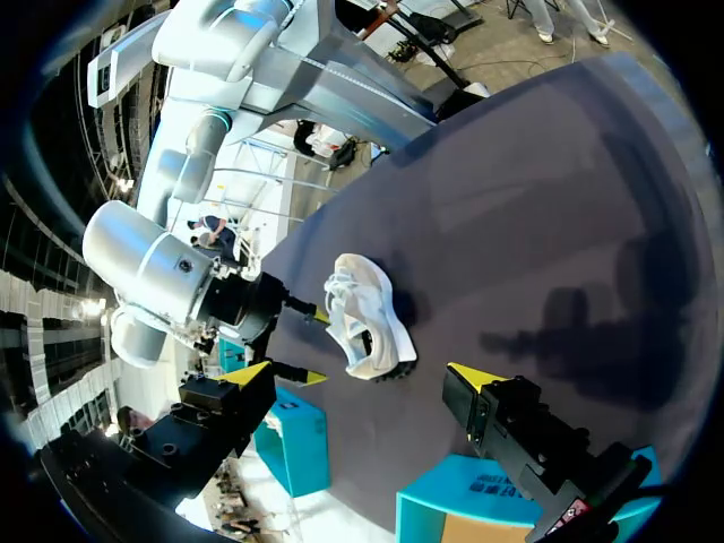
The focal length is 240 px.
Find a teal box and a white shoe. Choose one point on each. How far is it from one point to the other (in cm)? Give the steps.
Teal box: pixel (295, 457), depth ≈ 51.4 cm
White shoe: pixel (365, 327), depth ≈ 41.0 cm
Gap in the image plane ≈ 46.1 cm
Depth gap = 51.4 - 41.0 = 10.4 cm
Total distance = √(gap in the image plane² + depth gap²) = √(46.1² + 10.4²) = 47.3 cm
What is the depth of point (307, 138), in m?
2.360
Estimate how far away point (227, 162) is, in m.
2.859
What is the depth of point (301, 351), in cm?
75.7
